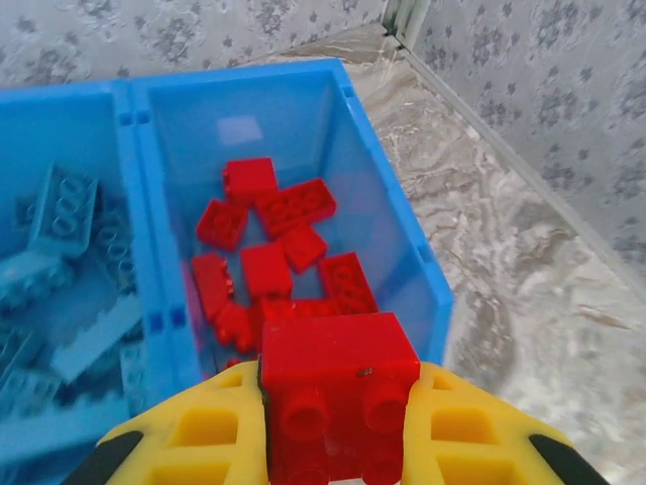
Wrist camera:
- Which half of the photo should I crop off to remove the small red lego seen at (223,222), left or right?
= left
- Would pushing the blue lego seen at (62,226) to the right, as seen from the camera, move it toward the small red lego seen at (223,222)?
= yes
